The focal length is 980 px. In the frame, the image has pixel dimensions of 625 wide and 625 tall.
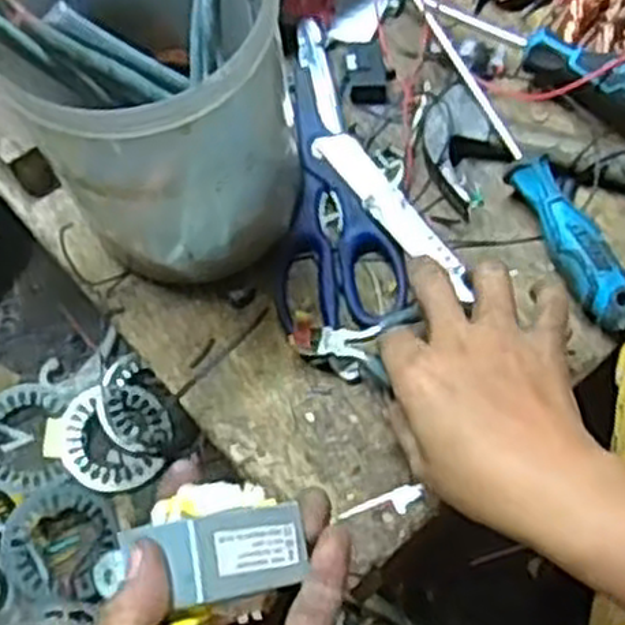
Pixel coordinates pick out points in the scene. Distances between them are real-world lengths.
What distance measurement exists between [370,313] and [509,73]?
18.4 centimetres

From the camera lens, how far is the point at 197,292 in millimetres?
578

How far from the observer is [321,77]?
606mm

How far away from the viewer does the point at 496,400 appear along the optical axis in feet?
1.425

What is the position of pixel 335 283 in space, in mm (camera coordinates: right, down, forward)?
(13, -17, 563)

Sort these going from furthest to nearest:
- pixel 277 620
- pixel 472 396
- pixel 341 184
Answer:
pixel 341 184
pixel 472 396
pixel 277 620

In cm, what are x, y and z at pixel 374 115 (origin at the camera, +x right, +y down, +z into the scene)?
(3.9, -12.2, 60.8)

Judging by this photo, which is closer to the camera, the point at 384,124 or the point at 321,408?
the point at 321,408

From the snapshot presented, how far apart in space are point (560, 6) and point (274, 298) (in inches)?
10.12

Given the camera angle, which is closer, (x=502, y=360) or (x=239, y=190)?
(x=502, y=360)

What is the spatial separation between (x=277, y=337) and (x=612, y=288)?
188 mm

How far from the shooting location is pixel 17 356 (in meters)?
0.929

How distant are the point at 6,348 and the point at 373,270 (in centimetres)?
48.4

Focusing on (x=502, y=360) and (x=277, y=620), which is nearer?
(x=277, y=620)

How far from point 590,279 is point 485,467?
15.8 cm

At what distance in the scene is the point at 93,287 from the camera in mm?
580

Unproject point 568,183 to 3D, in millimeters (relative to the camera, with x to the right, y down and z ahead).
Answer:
(152, -77, 575)

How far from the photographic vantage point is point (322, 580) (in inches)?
13.60

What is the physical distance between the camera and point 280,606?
1.152ft

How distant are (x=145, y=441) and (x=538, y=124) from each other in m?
0.461

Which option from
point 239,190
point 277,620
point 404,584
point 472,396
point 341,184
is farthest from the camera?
point 404,584

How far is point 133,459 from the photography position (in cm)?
86.9

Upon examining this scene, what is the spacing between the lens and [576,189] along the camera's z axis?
57.8 cm
